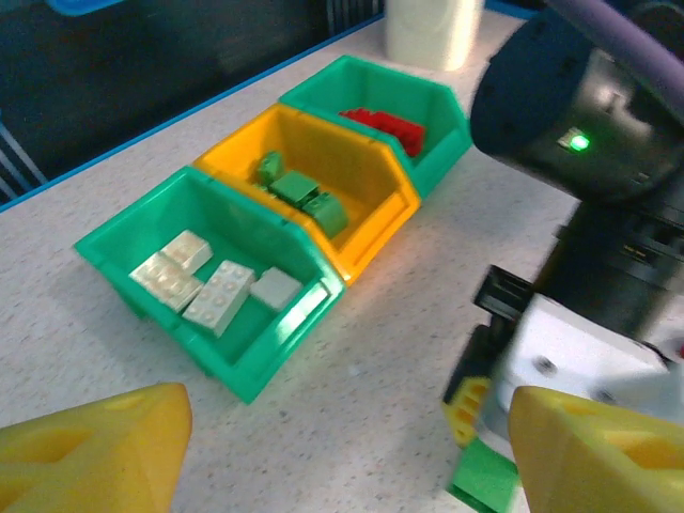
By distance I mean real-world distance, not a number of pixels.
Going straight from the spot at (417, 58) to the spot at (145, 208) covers 17.8 inches.
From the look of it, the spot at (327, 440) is 11.9 inches from the camera.
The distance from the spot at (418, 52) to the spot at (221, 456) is 22.5 inches.
